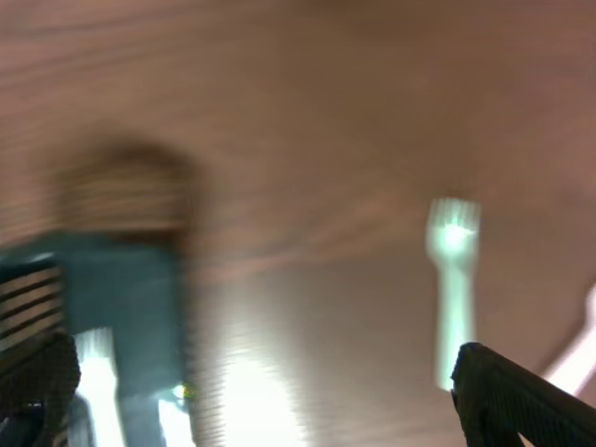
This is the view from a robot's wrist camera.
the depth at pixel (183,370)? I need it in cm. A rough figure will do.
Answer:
roughly 33 centimetres
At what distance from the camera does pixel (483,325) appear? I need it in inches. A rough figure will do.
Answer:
roughly 14 inches
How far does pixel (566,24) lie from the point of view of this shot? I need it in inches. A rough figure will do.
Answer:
roughly 13 inches
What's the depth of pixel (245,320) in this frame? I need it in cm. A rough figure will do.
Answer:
roughly 33 centimetres
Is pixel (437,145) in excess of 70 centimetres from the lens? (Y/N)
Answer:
N
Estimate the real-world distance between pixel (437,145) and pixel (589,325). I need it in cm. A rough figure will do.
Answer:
roughly 19 centimetres
